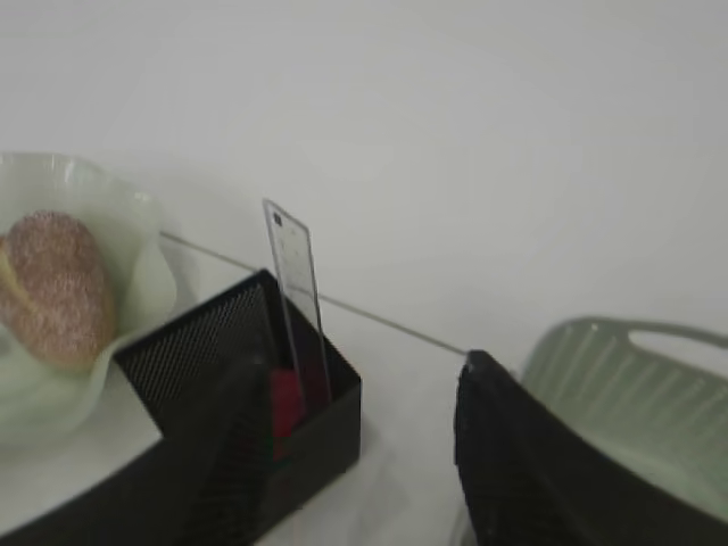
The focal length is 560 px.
### Sideways adjustment for the bread in centimeters? Answer in a sentence.
The left/right gap between the gripper fingers and the bread measures 15.8 centimetres to the left.

### How much reach is still needed along the approach axis to get level with the bread in centimeters? Answer in a sentence.
The forward distance from the fingertips along the approach axis to the bread is 16.6 centimetres.

